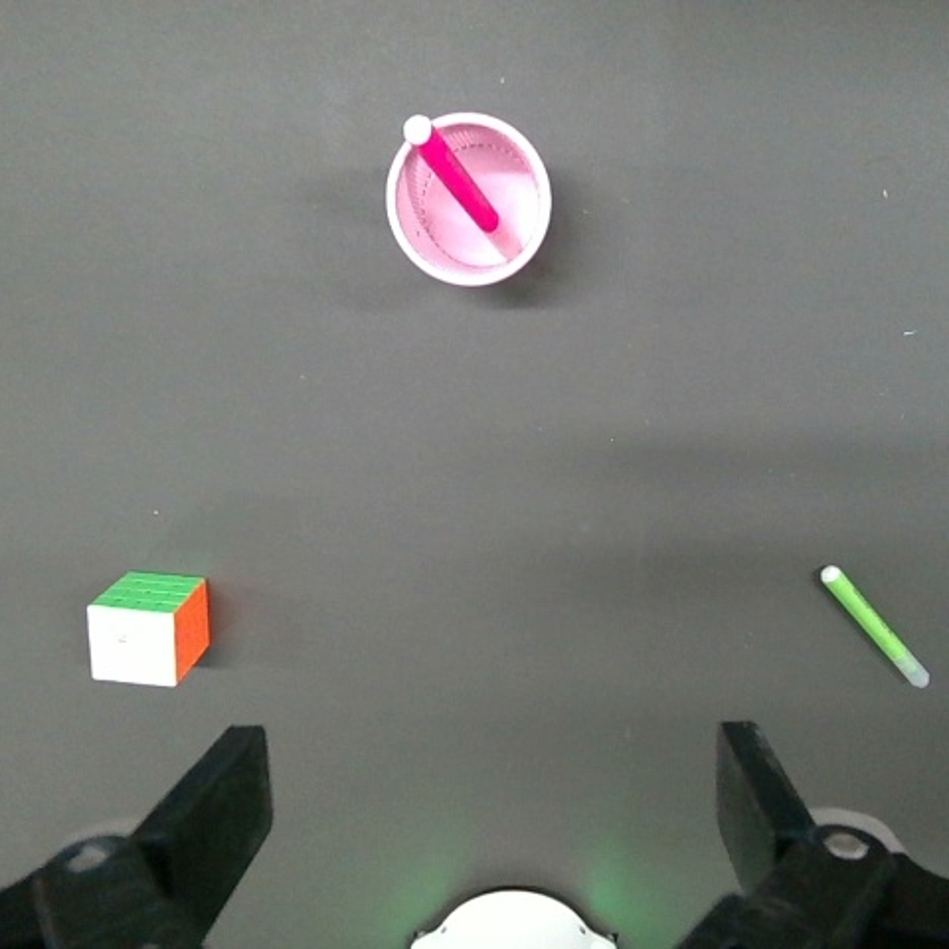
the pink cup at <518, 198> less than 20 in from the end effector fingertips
Yes

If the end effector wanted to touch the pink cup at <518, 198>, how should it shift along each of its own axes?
Left 0.3 in / up 8.6 in / forward 14.1 in

